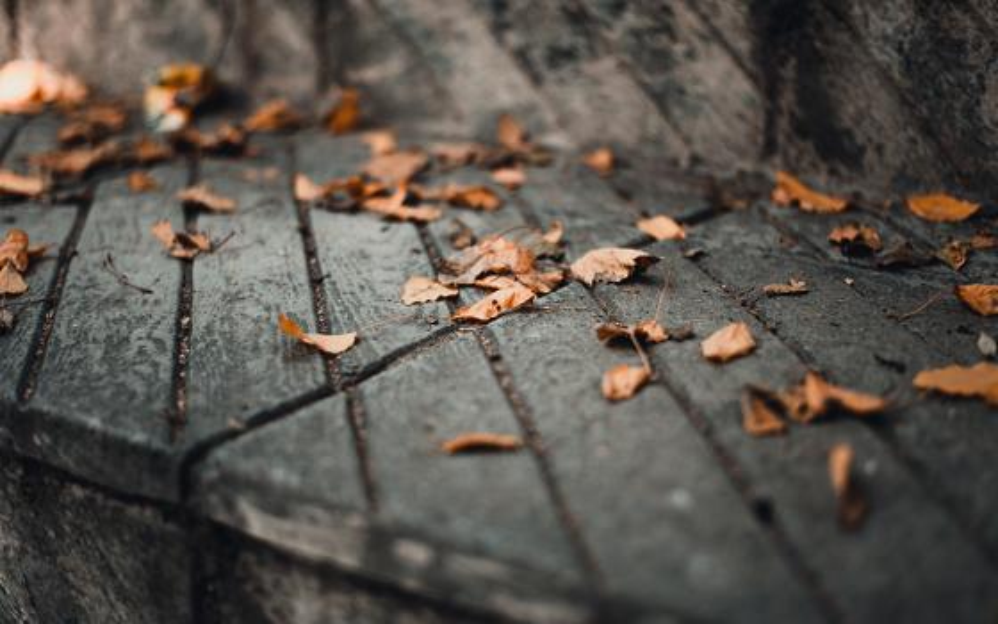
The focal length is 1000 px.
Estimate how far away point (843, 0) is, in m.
0.706
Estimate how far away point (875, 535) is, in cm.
44.7
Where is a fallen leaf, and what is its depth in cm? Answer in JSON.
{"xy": [827, 400], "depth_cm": 50.4}
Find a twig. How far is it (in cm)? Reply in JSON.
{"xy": [918, 307], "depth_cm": 60.3}
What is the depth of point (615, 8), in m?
0.812
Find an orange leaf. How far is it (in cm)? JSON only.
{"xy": [610, 264], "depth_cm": 64.4}
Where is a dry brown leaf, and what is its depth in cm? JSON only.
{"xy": [845, 487], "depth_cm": 45.7}
